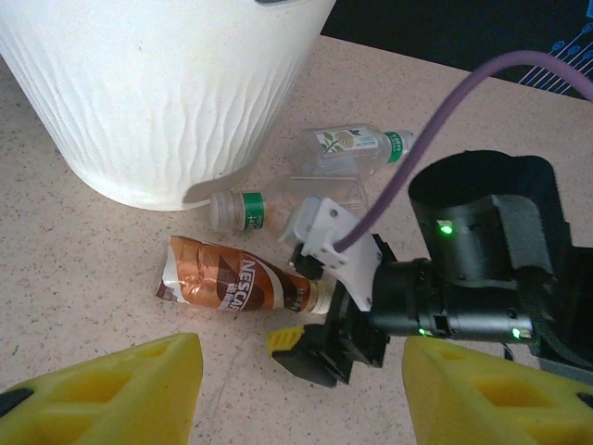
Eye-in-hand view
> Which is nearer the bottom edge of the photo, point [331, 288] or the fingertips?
The fingertips
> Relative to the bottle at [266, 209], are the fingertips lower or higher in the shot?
Lower
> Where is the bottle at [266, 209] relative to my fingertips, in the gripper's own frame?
Left by 35 mm; down by 77 mm; forward by 253 mm
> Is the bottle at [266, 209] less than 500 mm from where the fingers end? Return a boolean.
True
